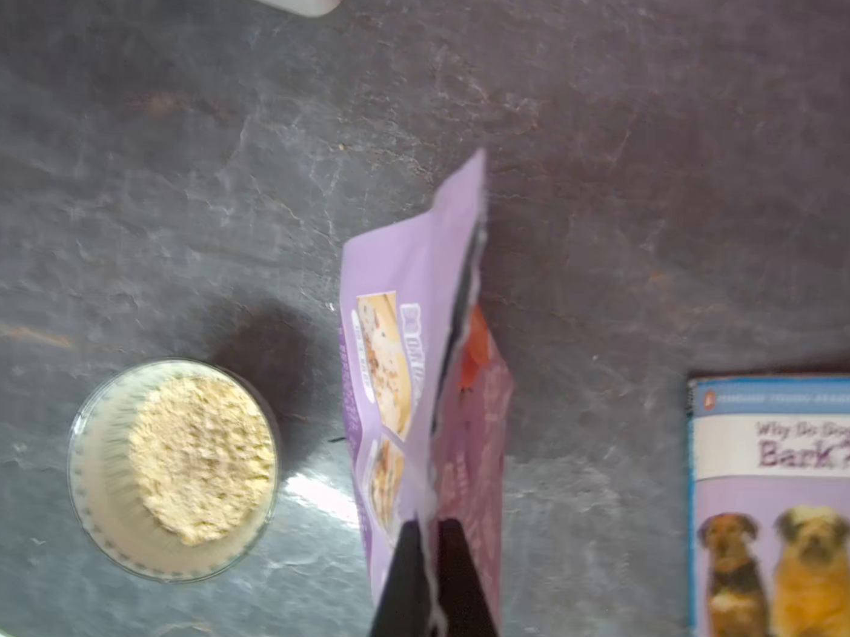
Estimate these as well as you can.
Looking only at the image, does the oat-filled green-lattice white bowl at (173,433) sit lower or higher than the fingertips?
Higher.
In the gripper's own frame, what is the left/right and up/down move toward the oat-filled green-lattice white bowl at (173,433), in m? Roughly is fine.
Left by 0.15 m, then down by 0.08 m.
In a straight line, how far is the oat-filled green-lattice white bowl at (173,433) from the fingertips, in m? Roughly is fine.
0.21 m.
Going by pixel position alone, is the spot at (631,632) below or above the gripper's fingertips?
Below.
